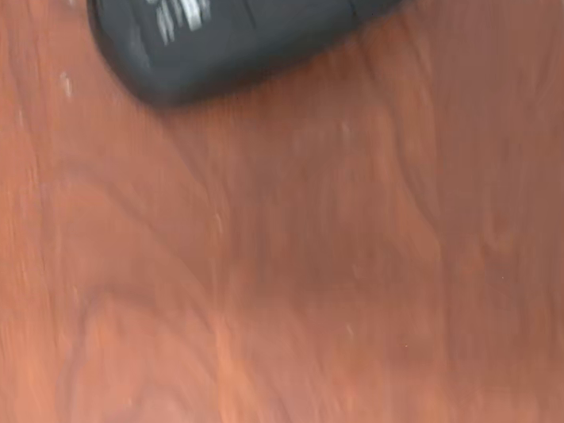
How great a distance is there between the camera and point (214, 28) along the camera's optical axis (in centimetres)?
14.4

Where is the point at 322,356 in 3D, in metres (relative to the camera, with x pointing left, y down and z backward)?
(-0.011, 0.040, -0.159)

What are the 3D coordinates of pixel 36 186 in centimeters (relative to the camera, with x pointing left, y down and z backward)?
(8.1, -0.8, -16.8)

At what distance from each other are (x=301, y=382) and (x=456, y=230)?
6.0cm

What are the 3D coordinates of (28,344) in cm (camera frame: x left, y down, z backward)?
(8.4, 4.0, -16.2)

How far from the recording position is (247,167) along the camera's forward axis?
0.165 meters

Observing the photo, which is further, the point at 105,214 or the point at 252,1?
the point at 105,214

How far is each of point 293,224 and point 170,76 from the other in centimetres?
5.3

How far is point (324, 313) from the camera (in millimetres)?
160

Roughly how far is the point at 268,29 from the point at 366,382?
9.5 centimetres

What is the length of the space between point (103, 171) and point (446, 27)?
11.0 centimetres

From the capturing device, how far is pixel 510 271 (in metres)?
0.159

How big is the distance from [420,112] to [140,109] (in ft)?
0.276

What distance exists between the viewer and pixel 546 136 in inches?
6.41

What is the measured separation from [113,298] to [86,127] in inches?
2.06

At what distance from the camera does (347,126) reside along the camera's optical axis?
165mm

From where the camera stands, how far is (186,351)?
0.160 meters

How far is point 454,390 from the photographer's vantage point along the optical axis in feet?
0.514

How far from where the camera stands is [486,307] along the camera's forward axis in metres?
0.159
